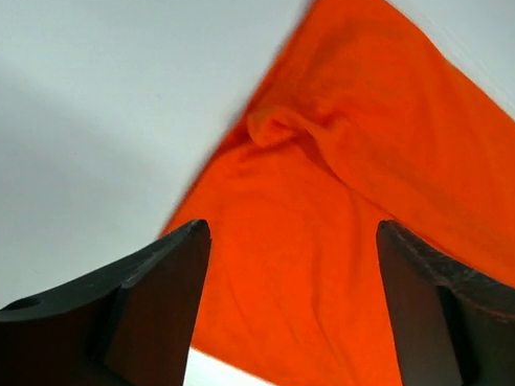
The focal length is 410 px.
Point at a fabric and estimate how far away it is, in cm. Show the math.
Location: (363, 130)
Edges: (257, 375), (505, 114)
Size in the image = √((505 − 257)² + (375 − 114)²) = 360 px
Actual size ≈ 30.1 cm
Depth = focal length × actual size / size in the image = 410 × 30.1 / 360 = 34.3 cm
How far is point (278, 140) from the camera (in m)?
0.295
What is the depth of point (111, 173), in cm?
28.2
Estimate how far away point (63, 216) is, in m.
0.279
